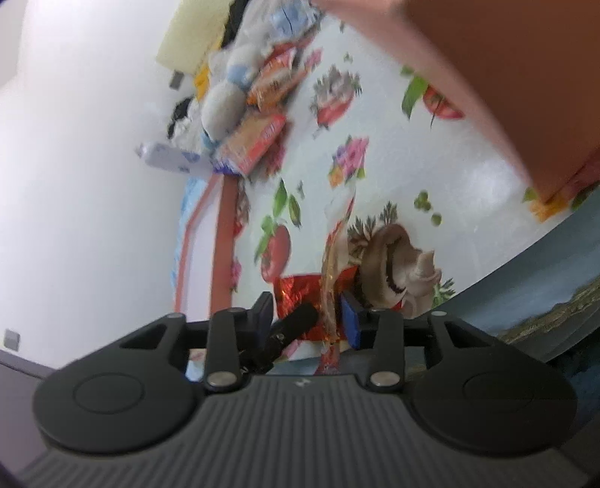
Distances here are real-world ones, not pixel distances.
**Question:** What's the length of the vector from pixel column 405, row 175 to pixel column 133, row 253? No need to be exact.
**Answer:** Best guess: 169 centimetres.

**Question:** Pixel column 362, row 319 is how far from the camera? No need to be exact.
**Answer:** It's roughly 10 centimetres from the lens.

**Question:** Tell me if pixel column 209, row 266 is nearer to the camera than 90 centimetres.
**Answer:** Yep

